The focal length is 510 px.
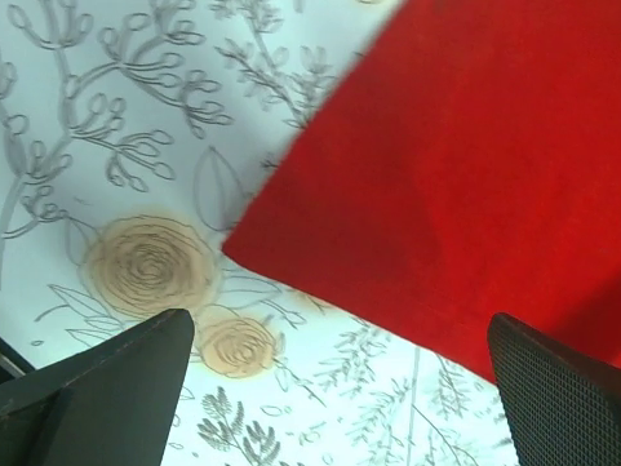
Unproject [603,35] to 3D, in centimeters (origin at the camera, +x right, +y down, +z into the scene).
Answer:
(8.3, -5.6, 14.2)

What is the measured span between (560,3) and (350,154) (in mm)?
71

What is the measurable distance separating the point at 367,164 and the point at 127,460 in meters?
0.100

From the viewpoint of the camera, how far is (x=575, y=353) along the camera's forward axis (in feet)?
0.340

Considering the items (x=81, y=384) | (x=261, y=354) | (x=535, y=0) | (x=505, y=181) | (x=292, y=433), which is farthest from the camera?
(x=292, y=433)

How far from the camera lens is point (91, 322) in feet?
0.546

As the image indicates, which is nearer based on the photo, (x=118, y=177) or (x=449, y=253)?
(x=118, y=177)

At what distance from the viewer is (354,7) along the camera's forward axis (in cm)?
13.3

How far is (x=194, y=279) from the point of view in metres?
0.164

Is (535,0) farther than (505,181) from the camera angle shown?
No

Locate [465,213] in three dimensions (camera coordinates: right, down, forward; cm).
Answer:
(5.0, -0.6, 16.2)

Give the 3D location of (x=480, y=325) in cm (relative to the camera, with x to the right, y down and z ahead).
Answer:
(6.4, 3.5, 18.6)

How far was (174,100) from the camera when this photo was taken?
0.139m

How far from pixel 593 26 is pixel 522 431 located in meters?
0.112

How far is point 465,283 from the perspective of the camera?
0.175 m

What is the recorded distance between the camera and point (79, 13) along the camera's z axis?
127 millimetres

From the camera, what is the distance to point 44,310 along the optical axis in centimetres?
16.3

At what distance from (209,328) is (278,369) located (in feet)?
0.101

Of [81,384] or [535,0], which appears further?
[535,0]

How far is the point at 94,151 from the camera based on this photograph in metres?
0.142

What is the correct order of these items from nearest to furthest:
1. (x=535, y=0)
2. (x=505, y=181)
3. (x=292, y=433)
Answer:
(x=535, y=0) → (x=505, y=181) → (x=292, y=433)

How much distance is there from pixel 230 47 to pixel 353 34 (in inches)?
1.27

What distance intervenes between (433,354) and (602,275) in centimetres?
7.0
